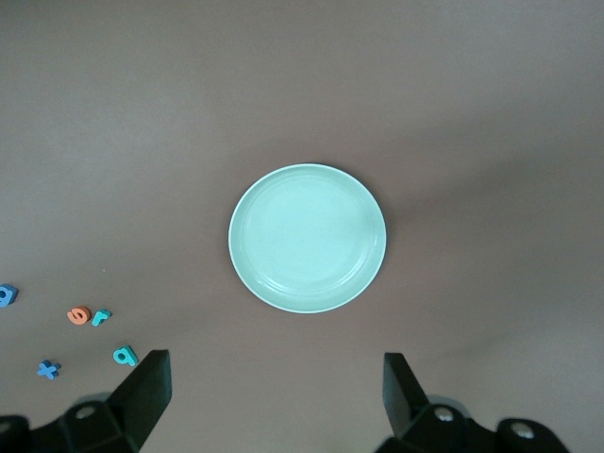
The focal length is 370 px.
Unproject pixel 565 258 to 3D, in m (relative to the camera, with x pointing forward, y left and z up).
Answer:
(0.493, -0.356, -0.041)

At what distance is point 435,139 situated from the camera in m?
0.447

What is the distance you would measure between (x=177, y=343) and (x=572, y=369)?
0.592m

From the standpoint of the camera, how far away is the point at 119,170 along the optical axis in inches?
17.98

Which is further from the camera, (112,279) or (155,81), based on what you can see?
(112,279)

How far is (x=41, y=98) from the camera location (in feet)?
1.414

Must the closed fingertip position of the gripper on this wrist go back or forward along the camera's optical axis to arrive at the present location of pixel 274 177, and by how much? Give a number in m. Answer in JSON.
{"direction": "forward", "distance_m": 0.283}

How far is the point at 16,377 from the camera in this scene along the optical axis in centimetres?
54.8

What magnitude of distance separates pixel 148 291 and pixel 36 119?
0.833 feet

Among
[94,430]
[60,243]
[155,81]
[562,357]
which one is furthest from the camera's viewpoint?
[562,357]

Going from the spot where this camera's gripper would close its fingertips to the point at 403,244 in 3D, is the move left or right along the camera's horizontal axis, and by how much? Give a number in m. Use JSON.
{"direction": "right", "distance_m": 0.143}

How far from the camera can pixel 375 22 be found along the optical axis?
16.08 inches

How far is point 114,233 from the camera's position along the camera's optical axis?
0.481 m

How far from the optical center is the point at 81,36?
0.412 meters

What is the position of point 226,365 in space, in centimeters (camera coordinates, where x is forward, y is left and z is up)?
(54.4, 11.7, -20.6)

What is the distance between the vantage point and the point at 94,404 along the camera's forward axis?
111 mm

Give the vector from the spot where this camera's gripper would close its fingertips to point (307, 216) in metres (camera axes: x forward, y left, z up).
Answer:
(0.308, -0.014, 0.074)

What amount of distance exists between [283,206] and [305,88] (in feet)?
0.474

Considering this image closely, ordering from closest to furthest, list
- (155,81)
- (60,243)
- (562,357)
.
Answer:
(155,81) → (60,243) → (562,357)

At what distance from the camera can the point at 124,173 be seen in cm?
45.8

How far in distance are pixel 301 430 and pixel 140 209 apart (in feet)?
1.380

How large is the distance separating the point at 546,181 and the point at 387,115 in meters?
0.224

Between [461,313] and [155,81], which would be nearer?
[155,81]

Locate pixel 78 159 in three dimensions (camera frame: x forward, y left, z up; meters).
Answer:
(0.452, 0.282, 0.086)

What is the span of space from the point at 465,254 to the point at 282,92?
318mm

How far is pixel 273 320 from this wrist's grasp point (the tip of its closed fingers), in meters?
0.366

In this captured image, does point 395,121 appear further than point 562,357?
No
